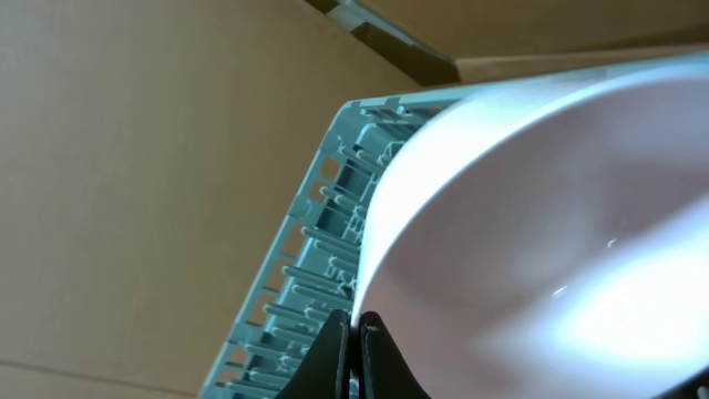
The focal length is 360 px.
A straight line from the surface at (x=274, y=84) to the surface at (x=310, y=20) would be 5 inches long.
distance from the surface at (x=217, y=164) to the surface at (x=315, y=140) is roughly 6 inches
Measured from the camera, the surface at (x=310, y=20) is 23 inches away.
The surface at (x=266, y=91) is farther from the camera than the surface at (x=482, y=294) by 16 inches.
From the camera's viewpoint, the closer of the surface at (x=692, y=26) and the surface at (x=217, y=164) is the surface at (x=692, y=26).
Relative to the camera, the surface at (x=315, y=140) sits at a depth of 24 inches.
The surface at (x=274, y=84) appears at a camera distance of 22 inches.
